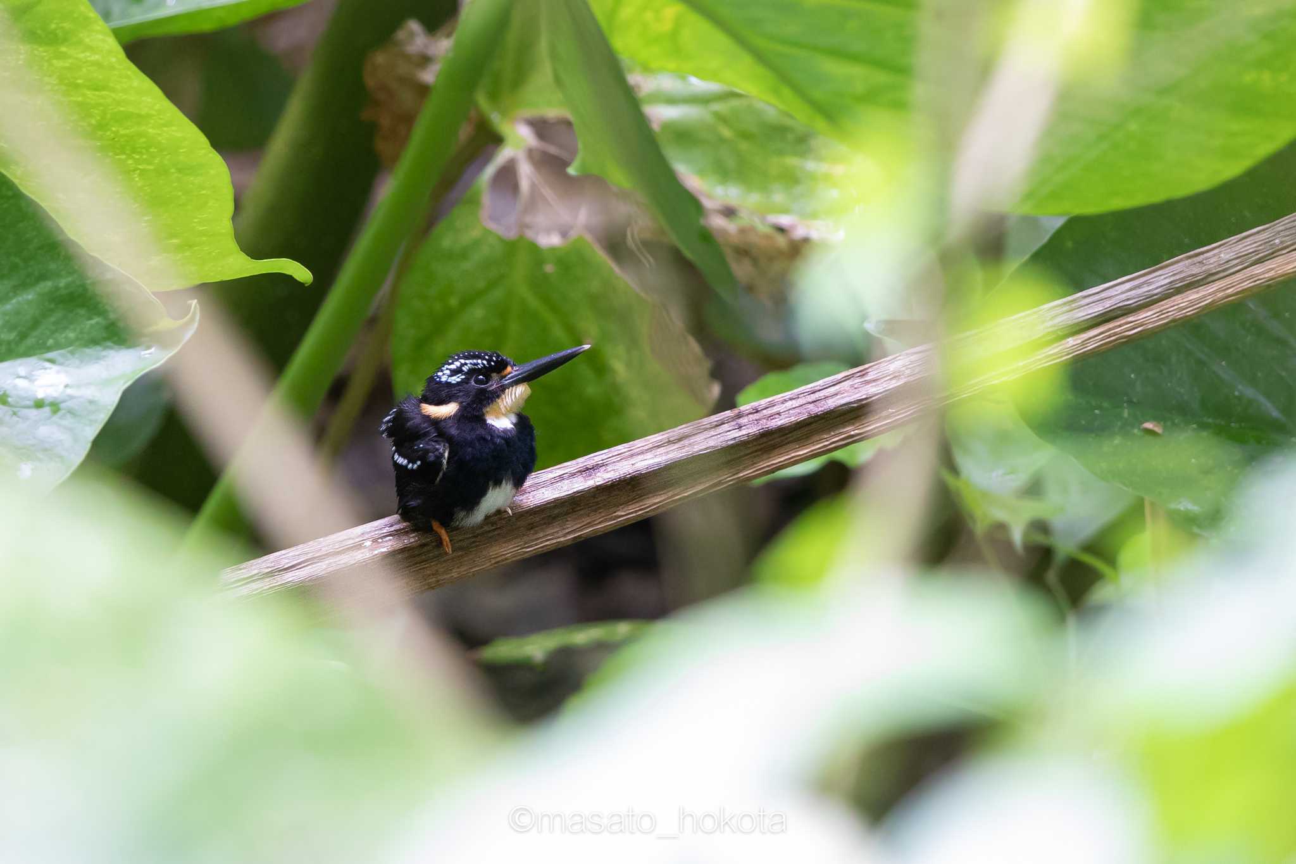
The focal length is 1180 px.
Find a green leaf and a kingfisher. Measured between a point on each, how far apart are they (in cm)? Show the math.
Green leaf: pixel (539, 324), depth ≈ 46.1 cm
Kingfisher: pixel (464, 440), depth ≈ 36.9 cm
Gap across the image ≈ 4.7 cm
Depth gap = 46.1 - 36.9 = 9.2 cm
Total distance = sqrt(gap across the image^2 + depth gap^2) = sqrt(4.7^2 + 9.2^2) = 10.3 cm
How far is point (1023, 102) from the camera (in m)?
0.380
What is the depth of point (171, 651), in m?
0.171
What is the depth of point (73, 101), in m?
0.292
